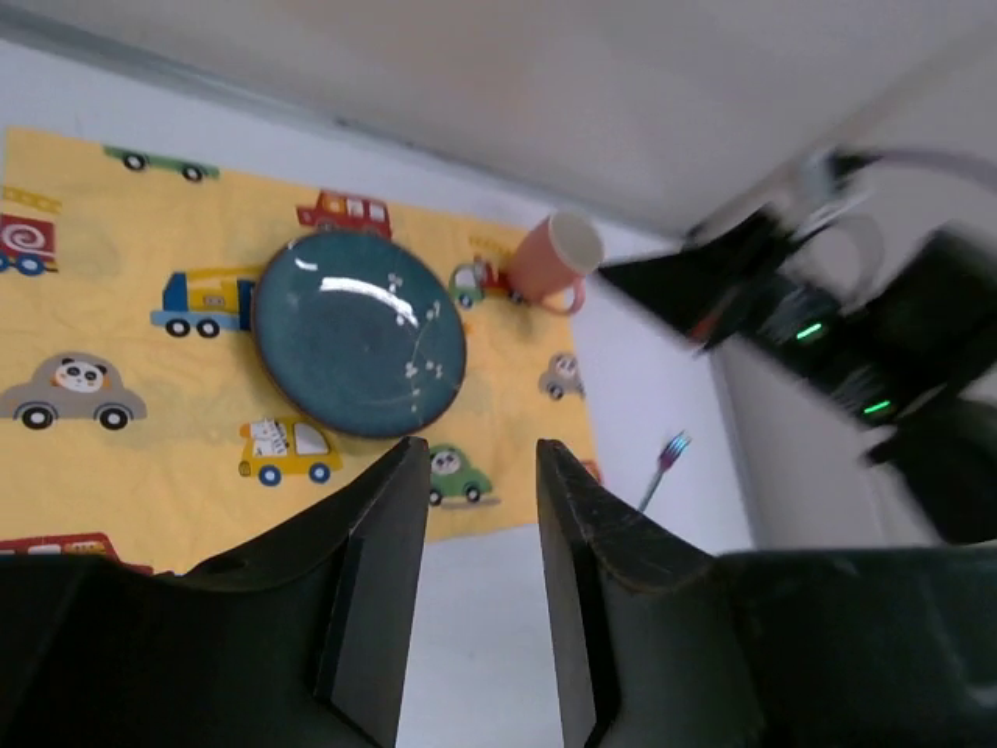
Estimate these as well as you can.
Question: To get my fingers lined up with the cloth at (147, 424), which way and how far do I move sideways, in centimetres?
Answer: 26.8cm left

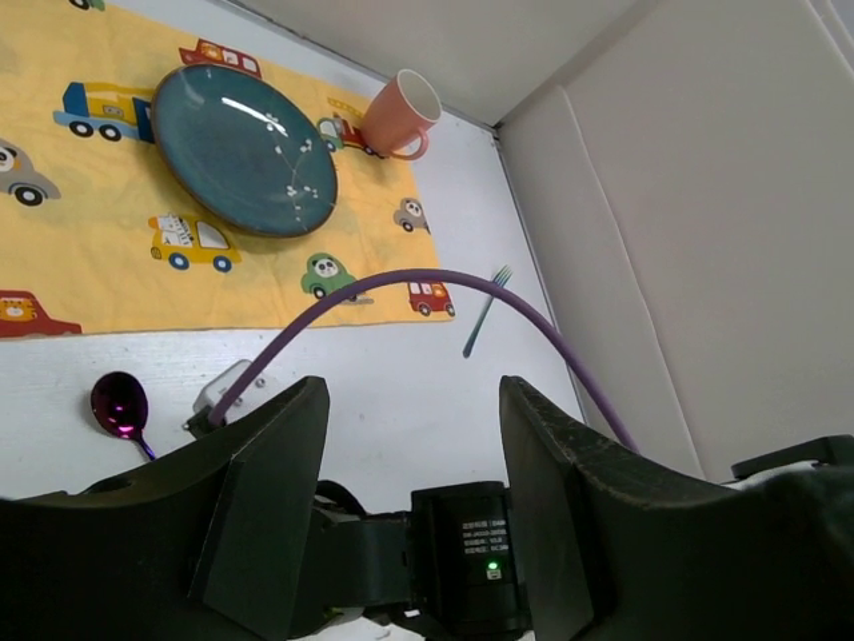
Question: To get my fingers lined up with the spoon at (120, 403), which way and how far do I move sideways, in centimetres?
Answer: 23.8cm left

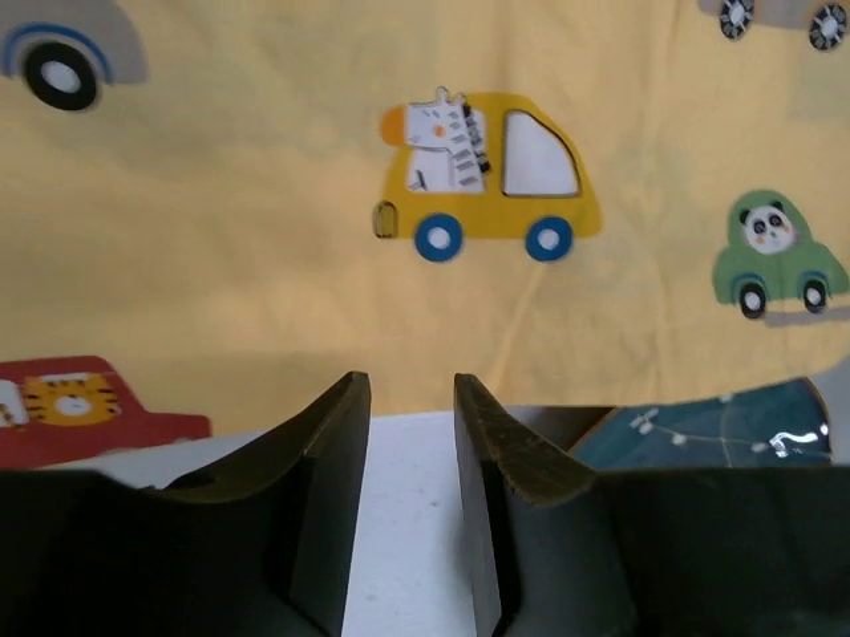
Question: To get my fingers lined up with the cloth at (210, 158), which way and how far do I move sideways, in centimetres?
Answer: 6.2cm left

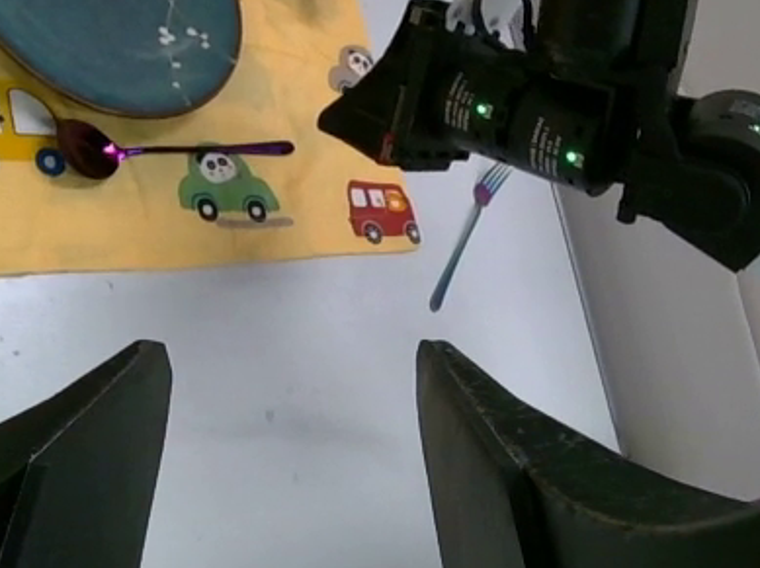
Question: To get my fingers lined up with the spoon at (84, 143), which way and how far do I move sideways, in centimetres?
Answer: 13.7cm left

